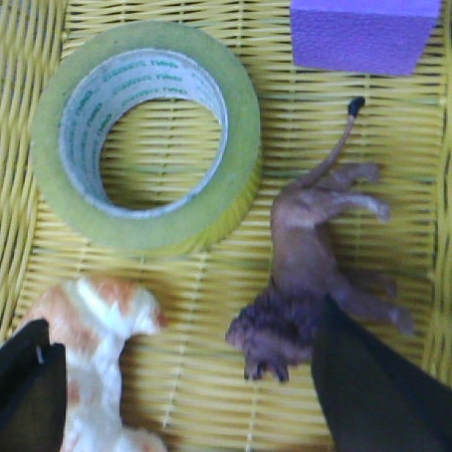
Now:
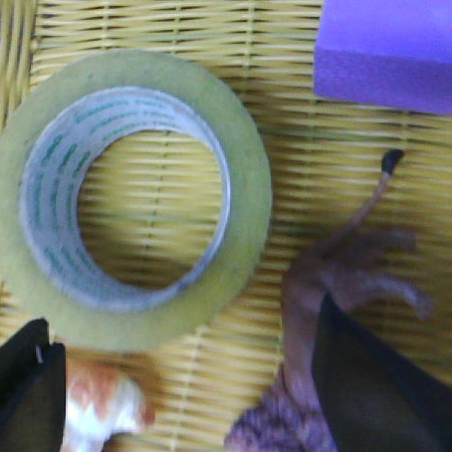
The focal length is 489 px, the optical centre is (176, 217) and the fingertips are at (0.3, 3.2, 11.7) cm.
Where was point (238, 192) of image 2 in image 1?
[234, 122]
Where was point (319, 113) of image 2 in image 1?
[298, 80]
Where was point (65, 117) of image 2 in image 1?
[95, 75]
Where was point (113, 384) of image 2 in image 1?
[134, 289]
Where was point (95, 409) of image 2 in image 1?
[118, 306]
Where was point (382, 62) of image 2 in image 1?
[341, 19]
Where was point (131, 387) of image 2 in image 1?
[148, 294]
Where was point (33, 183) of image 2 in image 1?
[69, 127]
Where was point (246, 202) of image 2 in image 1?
[240, 129]
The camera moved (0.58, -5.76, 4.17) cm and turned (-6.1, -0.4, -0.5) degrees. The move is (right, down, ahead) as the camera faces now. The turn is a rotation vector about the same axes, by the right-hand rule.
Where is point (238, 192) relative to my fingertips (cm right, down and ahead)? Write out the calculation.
Same point in image 1: (234, 122)
Lens distortion: small
Without the rotation = (234, 122) rotated by (6.1, 0.4, 0.5) degrees = (240, 67)
Disparity in y = 67 − 192 = -125 px
Pixels from centre = 67 − 217 = -150 px
Depth = (focal length × move down − pixels from centre × move ahead) / disparity = (489 × (-5.76) − (-150) × 4.17) / (-125) = (-2816.64 − (-625.5)) / (-125) = -2191.14 / (-125) = 17.5 cm
Right of the camera = (x − centre x) × depth / focal length = (238 − 176) × 17.5 / 489 = 2.2 cm
Down from the camera = (y − centre y) × depth / focal length = (192 − 217) × 17.5 / 489 = -0.9 cm
Offset = (right, down, depth) − fingertips = (2.2, -0.9, 17.5) − (0.3, 3.2, 11.7) = (1.9, -4.1, 5.8) cm
Is that point where the fingertips would close? no
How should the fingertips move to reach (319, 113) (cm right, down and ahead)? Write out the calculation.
Same point in image 1: (298, 80)
Lens distortion: small
Without the rotation = (298, 80) rotated by (6.1, 0.4, 0.5) degrees = (308, 23)
Disparity in y = 23 − 113 = -90 px
Pixels from centre = 23 − 217 = -194 px
Depth = (focal length × move down − pixels from centre × move ahead) / disparity = (489 × (-5.76) − (-194) × 4.17) / (-90) = (-2816.64 − (-808.98)) / (-90) = -2007.66 / (-90) = 22.3 cm
Right of the camera = (x − centre x) × depth / focal length = (319 − 176) × 22.3 / 489 = 6.5 cm
Down from the camera = (y − centre y) × depth / focal length = (113 − 217) × 22.3 / 489 = -4.7 cm
Offset = (right, down, depth) − fingertips = (6.5, -4.7, 22.3) − (0.3, 3.2, 11.7) = (6.2, -7.9, 10.6) cm
Is that point where the fingertips would close? no
